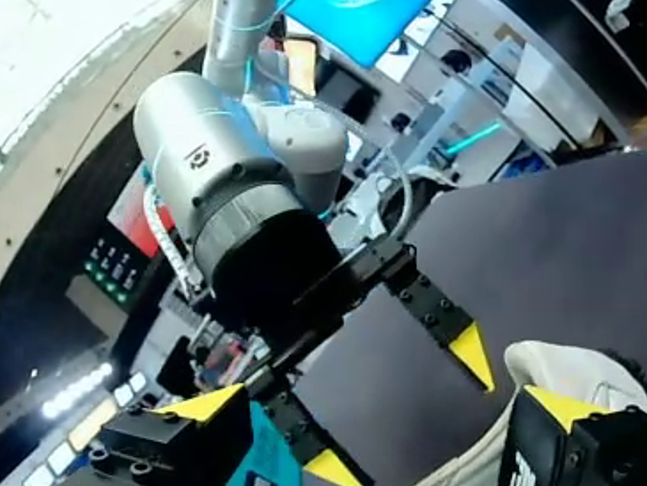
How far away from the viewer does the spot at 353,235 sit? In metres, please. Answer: 2.1 m
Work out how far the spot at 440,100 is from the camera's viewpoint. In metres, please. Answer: 2.2 m
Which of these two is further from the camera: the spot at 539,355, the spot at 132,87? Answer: The spot at 132,87
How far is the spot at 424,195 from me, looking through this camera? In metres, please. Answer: 1.6 m
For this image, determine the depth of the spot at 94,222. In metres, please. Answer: 5.6 m
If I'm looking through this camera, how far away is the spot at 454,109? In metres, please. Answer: 2.0 m
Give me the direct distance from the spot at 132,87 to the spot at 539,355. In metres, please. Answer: 6.0 m
